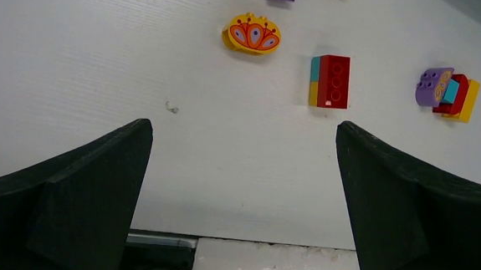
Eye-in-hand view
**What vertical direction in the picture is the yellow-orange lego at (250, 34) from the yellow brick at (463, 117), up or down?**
up

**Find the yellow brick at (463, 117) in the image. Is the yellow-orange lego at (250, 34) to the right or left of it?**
left

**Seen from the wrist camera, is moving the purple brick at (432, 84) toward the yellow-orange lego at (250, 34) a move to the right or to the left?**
left

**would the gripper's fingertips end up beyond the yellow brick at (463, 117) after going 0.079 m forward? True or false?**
false

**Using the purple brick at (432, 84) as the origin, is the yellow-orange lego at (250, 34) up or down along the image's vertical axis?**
up

